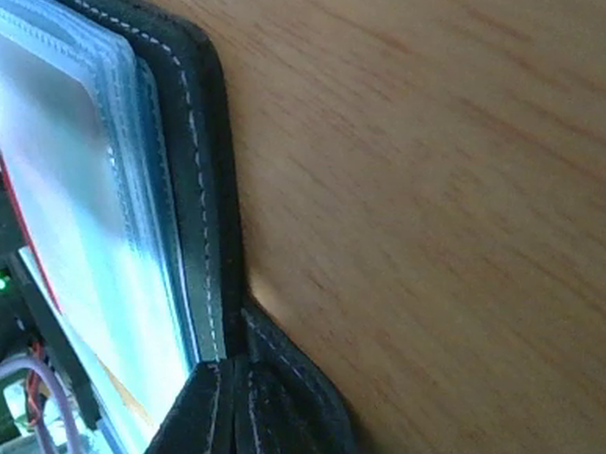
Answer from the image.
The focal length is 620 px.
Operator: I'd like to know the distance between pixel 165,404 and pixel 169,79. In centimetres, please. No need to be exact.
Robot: 8
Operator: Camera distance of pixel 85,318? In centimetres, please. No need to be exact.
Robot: 15
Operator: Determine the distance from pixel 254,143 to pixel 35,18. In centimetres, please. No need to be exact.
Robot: 5
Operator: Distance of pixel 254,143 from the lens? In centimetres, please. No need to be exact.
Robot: 7
